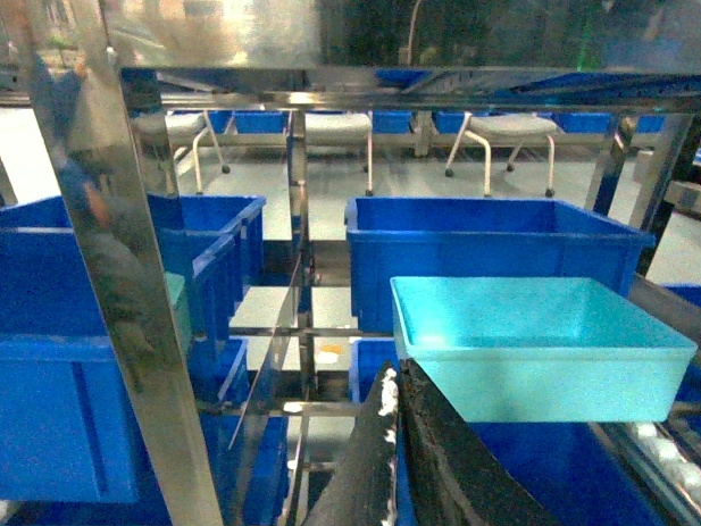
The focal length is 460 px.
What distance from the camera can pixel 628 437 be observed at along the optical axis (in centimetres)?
52.6

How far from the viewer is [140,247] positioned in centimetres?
20.8

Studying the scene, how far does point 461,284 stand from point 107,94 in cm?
59.6

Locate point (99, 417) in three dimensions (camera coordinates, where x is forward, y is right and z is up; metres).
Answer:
(0.371, -0.205, -0.126)

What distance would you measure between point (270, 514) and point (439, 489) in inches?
30.41

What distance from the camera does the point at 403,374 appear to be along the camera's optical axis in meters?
0.098

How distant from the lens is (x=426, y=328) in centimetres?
73.2

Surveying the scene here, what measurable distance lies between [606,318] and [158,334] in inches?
24.87

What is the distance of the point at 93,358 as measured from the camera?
0.342 m

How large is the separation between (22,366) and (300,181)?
2.240 feet

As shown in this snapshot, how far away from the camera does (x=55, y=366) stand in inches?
13.75

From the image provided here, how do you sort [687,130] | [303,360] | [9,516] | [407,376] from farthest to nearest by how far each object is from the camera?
[303,360], [687,130], [9,516], [407,376]

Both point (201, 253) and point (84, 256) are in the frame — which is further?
point (201, 253)

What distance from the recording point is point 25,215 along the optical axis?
886mm

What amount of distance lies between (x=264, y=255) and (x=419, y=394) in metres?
0.989

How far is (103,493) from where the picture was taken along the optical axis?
395 mm

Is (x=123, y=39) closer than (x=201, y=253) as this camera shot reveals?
Yes

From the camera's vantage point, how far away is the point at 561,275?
29.17 inches

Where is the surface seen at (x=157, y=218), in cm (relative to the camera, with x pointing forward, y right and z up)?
(20.8, -8.7, 2.0)

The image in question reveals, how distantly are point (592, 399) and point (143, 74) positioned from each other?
534 millimetres

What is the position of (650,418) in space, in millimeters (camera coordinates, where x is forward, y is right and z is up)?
(523, 347, -181)

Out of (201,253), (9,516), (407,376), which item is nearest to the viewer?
(407,376)

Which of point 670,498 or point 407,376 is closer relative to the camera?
point 407,376
